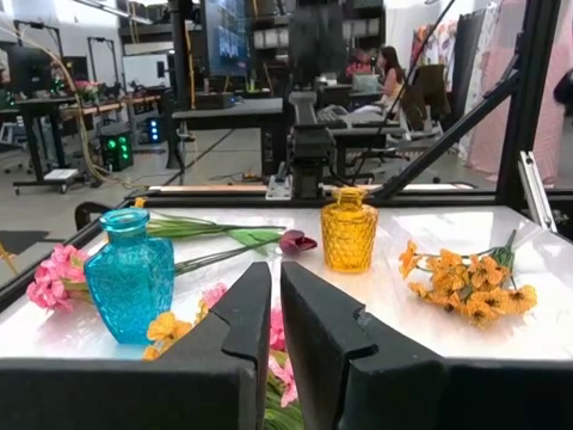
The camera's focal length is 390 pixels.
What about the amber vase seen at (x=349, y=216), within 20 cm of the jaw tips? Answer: no
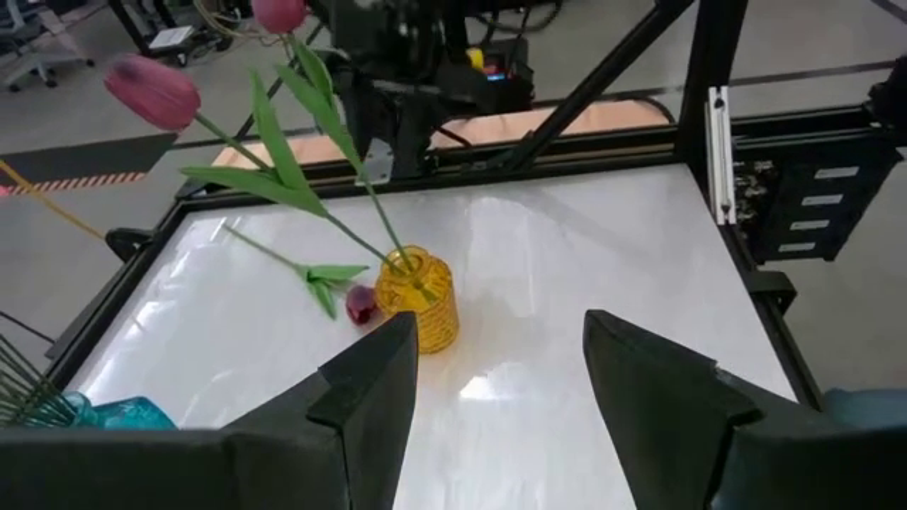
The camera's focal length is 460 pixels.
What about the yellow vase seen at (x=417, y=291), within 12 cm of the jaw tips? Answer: no
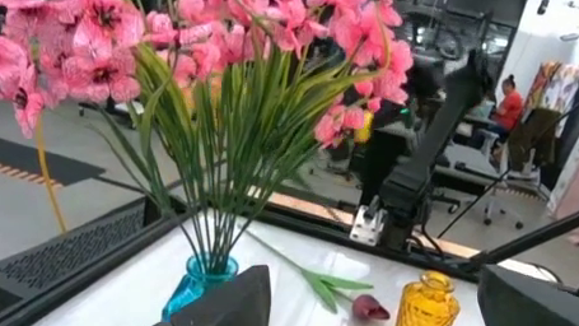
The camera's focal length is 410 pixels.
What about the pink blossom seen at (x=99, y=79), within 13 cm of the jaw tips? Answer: no
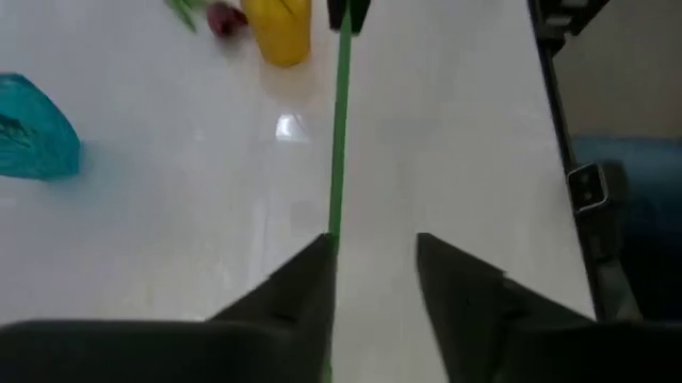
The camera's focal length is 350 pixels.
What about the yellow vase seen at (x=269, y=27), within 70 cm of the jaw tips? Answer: yes
